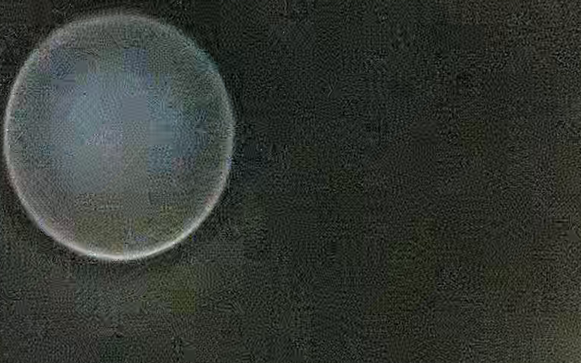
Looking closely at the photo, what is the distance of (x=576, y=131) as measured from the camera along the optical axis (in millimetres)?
65

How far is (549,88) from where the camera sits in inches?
2.68

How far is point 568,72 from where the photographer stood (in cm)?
6.6

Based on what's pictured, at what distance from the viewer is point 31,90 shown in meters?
0.11
